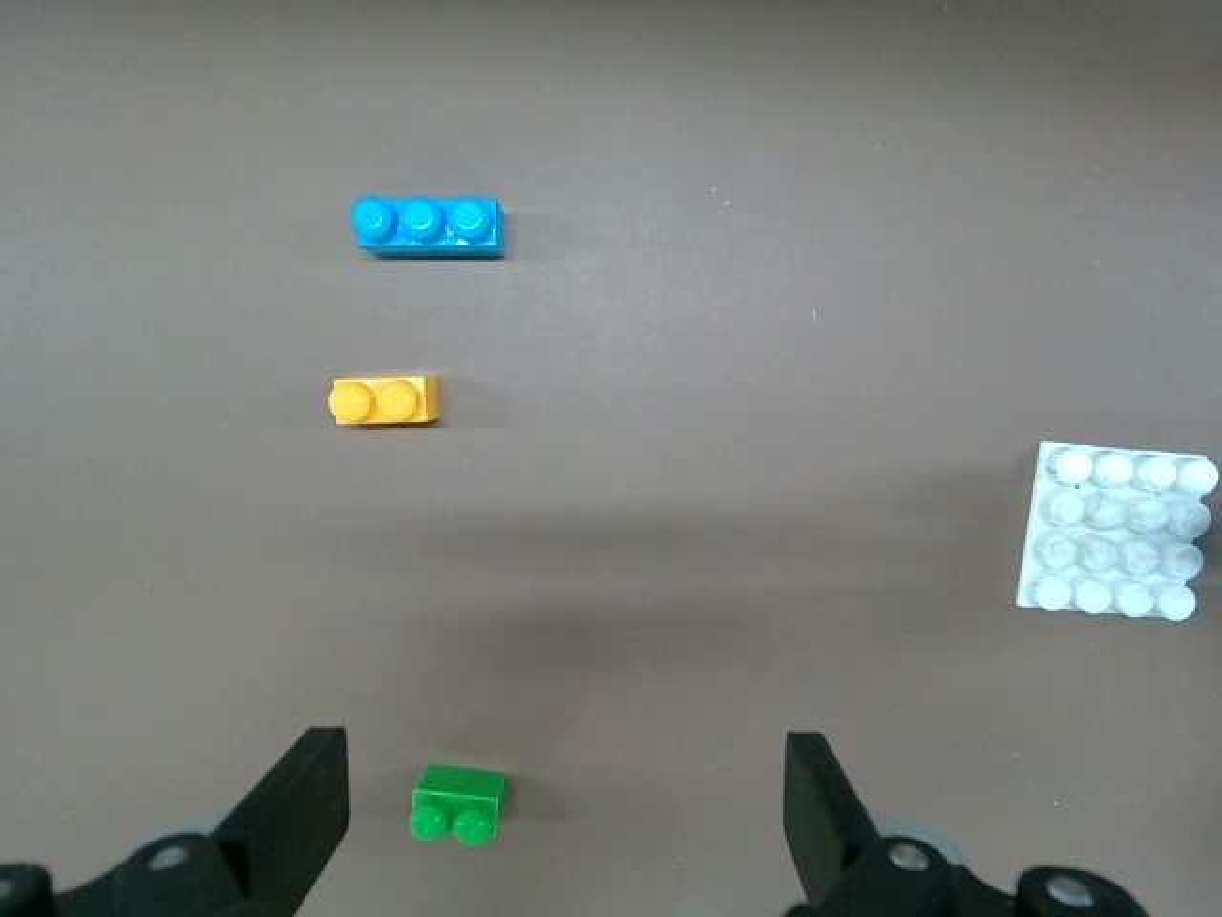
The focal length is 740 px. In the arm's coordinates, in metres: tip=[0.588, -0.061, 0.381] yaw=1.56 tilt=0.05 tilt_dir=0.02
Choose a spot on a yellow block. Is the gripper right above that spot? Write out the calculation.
Yellow block: pixel (386, 402)
Where the gripper would land: (602, 477)
Error right in the image ~ -0.142 m
Error up in the image ~ 0.061 m
Image right, in the arm's axes = (cos(yaw), sin(yaw)) = (cos(1.56), sin(1.56)) = (0.011, 1.000)
Image up, in the arm's axes = (-sin(yaw), cos(yaw)) = (-1.000, 0.011)
Move = error right * image right + error up * image up = -0.142 * (0.011, 1.000) + 0.061 * (-1.000, 0.011) = (-0.063, -0.141) m
New position = tip + move = (0.588, -0.061) + (-0.063, -0.141) = (0.525, -0.202) m
Length of the move = sqrt((-0.063)**2 + (-0.141)**2) = 0.154 m
Lined up (within 0.02 m)? 0.154 >= 0.02, so no
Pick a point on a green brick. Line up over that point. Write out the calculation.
Green brick: pixel (459, 799)
Where the gripper would land: (602, 477)
Error right in the image ~ -0.110 m
Error up in the image ~ -0.228 m
Image right, in the arm's axes = (cos(yaw), sin(yaw)) = (cos(1.56), sin(1.56)) = (0.011, 1.000)
Image up, in the arm's axes = (-sin(yaw), cos(yaw)) = (-1.000, 0.011)
Move = error right * image right + error up * image up = -0.110 * (0.011, 1.000) + (-0.228) * (-1.000, 0.011) = (0.227, -0.113) m
New position = tip + move = (0.588, -0.061) + (0.227, -0.113) = (0.815, -0.174) m
Length of the move = sqrt(0.227**2 + (-0.113)**2) = 0.254 m
Lined up before moving (within 0.02 m)? 0.254 >= 0.02, so no
